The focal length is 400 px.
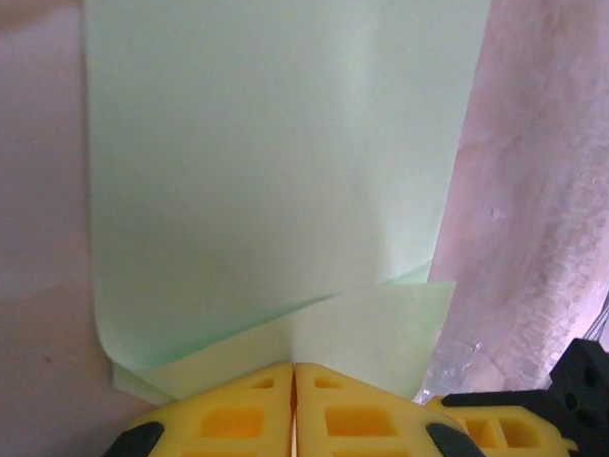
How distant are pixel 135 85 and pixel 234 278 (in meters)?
0.037

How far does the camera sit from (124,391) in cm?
6.4

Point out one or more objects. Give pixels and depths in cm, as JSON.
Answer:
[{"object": "paper", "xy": [277, 172], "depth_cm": 7.3}]

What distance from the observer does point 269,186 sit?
0.073m

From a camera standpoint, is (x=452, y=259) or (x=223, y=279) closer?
(x=223, y=279)

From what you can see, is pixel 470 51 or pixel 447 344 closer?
pixel 470 51

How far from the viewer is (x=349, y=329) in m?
0.105

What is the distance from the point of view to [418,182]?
10.9cm

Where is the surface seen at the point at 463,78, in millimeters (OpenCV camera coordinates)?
(43, -41, 110)

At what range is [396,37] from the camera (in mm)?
85

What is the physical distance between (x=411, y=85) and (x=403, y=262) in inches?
1.90

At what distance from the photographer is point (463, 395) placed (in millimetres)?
146

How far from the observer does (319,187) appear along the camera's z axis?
0.269ft

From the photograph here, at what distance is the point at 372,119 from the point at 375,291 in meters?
0.047

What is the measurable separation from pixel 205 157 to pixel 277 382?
0.046 m

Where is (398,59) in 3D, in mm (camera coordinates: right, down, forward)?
(20, -37, 88)

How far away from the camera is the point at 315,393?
0.241 feet

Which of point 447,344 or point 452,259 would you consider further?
point 447,344
